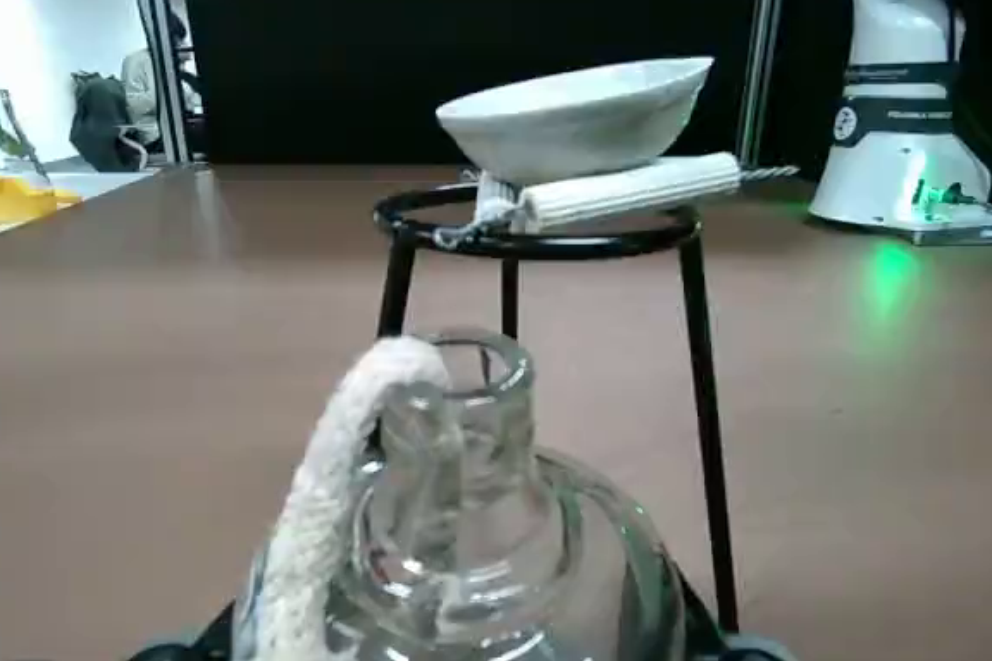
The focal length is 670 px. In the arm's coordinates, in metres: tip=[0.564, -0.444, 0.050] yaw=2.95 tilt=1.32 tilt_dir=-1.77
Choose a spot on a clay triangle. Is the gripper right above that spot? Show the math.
Clay triangle: at (622, 193)
Going straight down, the gripper lands at: (479, 573)
Error right in the picture: about 0.033 m
Error up in the picture: about 0.026 m
Picture right, in the arm's axes = (cos(yaw), sin(yaw)) = (cos(2.95), sin(2.95)) = (-0.982, 0.190)
Picture up, in the arm's axes = (-sin(yaw), cos(yaw)) = (-0.190, -0.982)
Move = error right * picture right + error up * picture up = 0.033 * (-0.982, 0.190) + 0.026 * (-0.190, -0.982) = (-0.037, -0.019) m
New position = tip + move = (0.564, -0.444) + (-0.037, -0.019) = (0.527, -0.463) m
Length of the move = sqrt((-0.037)^2 + (-0.019)^2) = 0.042 m
Lined up (within 0.02 m)? 0.042 >= 0.02, so no
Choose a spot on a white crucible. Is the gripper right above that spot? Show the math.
White crucible: at (572, 105)
Going straight down, the gripper lands at: (479, 573)
Error right in the picture: about 0.021 m
Error up in the picture: about 0.020 m
Picture right, in the arm's axes = (cos(yaw), sin(yaw)) = (cos(2.95), sin(2.95)) = (-0.982, 0.190)
Picture up, in the arm's axes = (-sin(yaw), cos(yaw)) = (-0.190, -0.982)
Move = error right * picture right + error up * picture up = 0.021 * (-0.982, 0.190) + 0.020 * (-0.190, -0.982) = (-0.024, -0.016) m
New position = tip + move = (0.564, -0.444) + (-0.024, -0.016) = (0.540, -0.460) m
Length of the move = sqrt((-0.024)^2 + (-0.016)^2) = 0.029 m
Lined up (within 0.02 m)? 0.029 >= 0.02, so no
